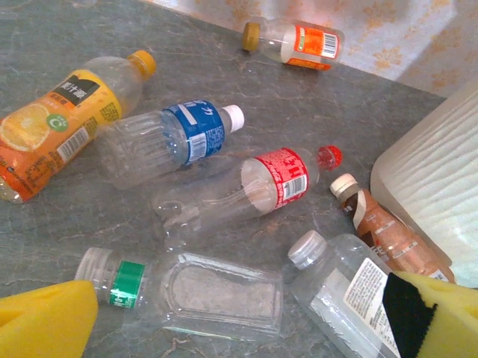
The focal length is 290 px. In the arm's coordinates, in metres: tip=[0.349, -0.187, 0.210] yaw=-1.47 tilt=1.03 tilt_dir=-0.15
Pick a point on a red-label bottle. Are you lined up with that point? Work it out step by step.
Red-label bottle: pixel (254, 187)
Spot straight below the gripper: (165, 324)
Error right in the picture ~ 0.071 m
Error up in the picture ~ 0.123 m
Picture right, in the arm's axes = (cos(yaw), sin(yaw)) = (cos(-1.47), sin(-1.47)) = (0.101, -0.995)
Picture up, in the arm's axes = (-sin(yaw), cos(yaw)) = (0.995, 0.101)
Move = error right * picture right + error up * picture up = 0.071 * (0.101, -0.995) + 0.123 * (0.995, 0.101) = (0.130, -0.058) m
Goal = tip + move = (0.349, -0.187) + (0.130, -0.058) = (0.479, -0.245) m
Distance to move = sqrt(0.130**2 + (-0.058)**2) = 0.142 m
Lined up (within 0.02 m)? 0.142 >= 0.02, so no
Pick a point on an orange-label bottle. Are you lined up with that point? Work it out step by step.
Orange-label bottle: pixel (299, 41)
Spot straight below the gripper: (165, 324)
Error right in the picture ~ 0.154 m
Error up in the picture ~ 0.391 m
Picture right, in the arm's axes = (cos(yaw), sin(yaw)) = (cos(-1.47), sin(-1.47)) = (0.101, -0.995)
Picture up, in the arm's axes = (-sin(yaw), cos(yaw)) = (0.995, 0.101)
Move = error right * picture right + error up * picture up = 0.154 * (0.101, -0.995) + 0.391 * (0.995, 0.101) = (0.405, -0.114) m
Goal = tip + move = (0.349, -0.187) + (0.405, -0.114) = (0.754, -0.301) m
Distance to move = sqrt(0.405**2 + (-0.114)**2) = 0.421 m
Lined up (within 0.02 m)? 0.421 >= 0.02, so no
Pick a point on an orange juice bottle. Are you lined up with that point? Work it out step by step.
Orange juice bottle: pixel (57, 130)
Spot straight below the gripper: (165, 324)
Error right in the picture ~ -0.111 m
Error up in the picture ~ 0.145 m
Picture right, in the arm's axes = (cos(yaw), sin(yaw)) = (cos(-1.47), sin(-1.47)) = (0.101, -0.995)
Picture up, in the arm's axes = (-sin(yaw), cos(yaw)) = (0.995, 0.101)
Move = error right * picture right + error up * picture up = -0.111 * (0.101, -0.995) + 0.145 * (0.995, 0.101) = (0.133, 0.125) m
Goal = tip + move = (0.349, -0.187) + (0.133, 0.125) = (0.482, -0.062) m
Distance to move = sqrt(0.133**2 + 0.125**2) = 0.183 m
Lined up (within 0.02 m)? 0.183 >= 0.02, so no
